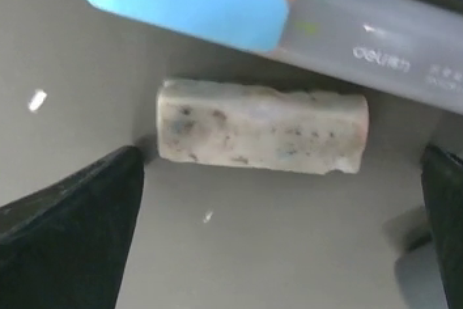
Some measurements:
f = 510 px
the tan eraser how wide 2.2 cm
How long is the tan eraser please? 5.4 cm
